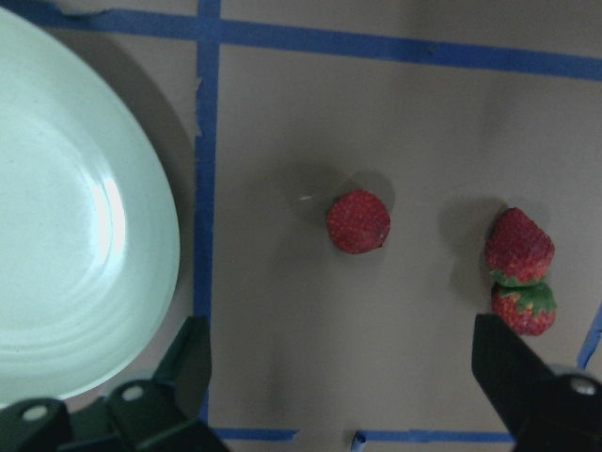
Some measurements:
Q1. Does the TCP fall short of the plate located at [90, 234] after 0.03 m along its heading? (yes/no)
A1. yes

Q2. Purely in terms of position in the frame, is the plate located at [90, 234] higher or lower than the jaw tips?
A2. higher

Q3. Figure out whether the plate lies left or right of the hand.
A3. left

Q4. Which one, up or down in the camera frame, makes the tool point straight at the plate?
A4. up

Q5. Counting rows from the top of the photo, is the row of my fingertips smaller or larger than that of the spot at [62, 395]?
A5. smaller

